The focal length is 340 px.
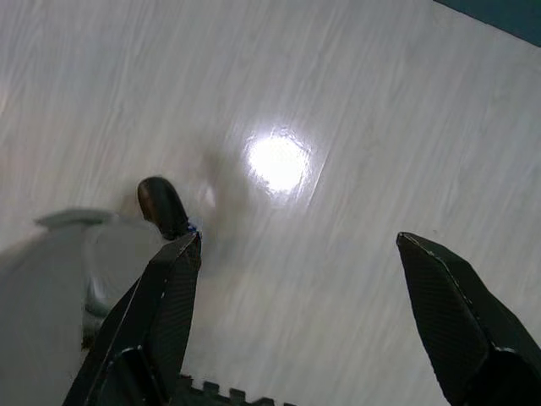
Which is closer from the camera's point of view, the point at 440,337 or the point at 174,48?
the point at 440,337

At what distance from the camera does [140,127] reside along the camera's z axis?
590 mm

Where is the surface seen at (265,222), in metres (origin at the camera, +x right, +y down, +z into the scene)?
(-0.009, 0.045, 0.628)

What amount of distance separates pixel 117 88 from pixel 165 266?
0.583 metres

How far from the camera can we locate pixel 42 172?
585 millimetres

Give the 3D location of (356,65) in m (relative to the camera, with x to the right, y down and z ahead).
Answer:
(0.150, -0.234, 0.603)

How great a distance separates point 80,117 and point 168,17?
0.226m

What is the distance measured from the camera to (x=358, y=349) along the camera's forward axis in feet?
2.187

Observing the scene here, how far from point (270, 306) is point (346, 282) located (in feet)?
0.492

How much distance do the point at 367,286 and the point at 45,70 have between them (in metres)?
0.682

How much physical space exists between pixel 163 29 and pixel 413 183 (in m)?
0.520

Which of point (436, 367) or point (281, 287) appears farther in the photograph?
point (281, 287)

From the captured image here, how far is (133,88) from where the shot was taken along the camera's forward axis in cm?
58.1

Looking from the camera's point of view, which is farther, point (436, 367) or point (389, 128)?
point (389, 128)

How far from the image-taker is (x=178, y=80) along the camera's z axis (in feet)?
1.918

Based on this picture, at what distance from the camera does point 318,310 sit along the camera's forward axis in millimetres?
653

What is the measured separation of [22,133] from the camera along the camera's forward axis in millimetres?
575

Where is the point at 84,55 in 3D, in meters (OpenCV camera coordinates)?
(-0.312, -0.238, 0.568)

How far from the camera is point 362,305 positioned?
2.160 ft

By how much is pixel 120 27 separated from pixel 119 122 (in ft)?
0.507

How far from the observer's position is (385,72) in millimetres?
608
